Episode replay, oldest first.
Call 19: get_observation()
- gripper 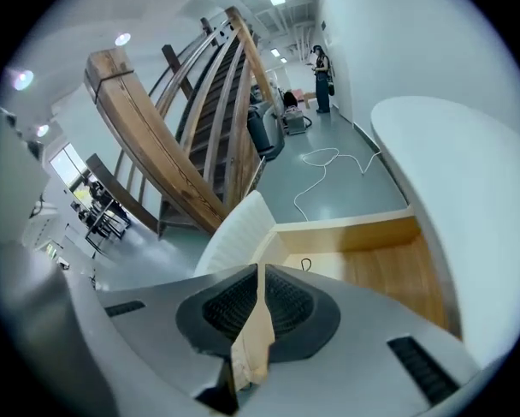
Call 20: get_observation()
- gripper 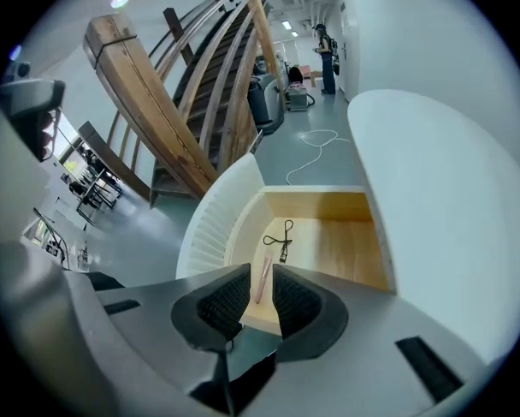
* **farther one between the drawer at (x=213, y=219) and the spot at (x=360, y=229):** the spot at (x=360, y=229)
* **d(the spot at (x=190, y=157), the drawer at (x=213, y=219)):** 0.51 m
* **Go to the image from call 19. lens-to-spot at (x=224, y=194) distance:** 1.01 m
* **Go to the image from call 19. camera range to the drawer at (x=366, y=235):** 0.18 m
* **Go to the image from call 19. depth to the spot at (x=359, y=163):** 1.05 m
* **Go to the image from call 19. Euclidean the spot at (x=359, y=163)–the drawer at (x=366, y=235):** 1.28 m
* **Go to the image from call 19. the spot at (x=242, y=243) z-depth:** 0.17 m
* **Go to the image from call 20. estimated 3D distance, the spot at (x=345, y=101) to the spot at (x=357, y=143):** 2.89 m
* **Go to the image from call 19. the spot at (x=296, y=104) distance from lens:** 2.40 m
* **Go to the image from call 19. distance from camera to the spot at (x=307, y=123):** 2.14 m
